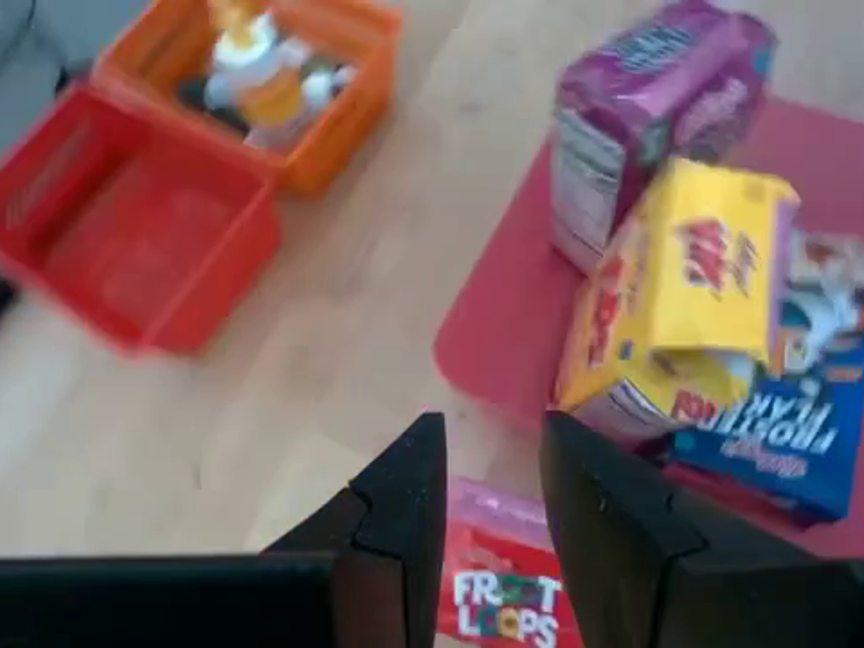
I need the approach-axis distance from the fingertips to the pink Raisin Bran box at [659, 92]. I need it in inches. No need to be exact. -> 5
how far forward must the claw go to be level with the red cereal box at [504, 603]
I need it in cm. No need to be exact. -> 2
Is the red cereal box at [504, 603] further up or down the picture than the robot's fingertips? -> down
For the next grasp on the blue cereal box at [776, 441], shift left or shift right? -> right
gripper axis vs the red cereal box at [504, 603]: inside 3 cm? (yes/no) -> no
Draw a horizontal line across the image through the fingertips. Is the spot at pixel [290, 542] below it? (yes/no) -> yes
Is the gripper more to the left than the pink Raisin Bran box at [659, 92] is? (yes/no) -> yes
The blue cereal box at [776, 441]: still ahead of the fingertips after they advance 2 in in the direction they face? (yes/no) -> yes
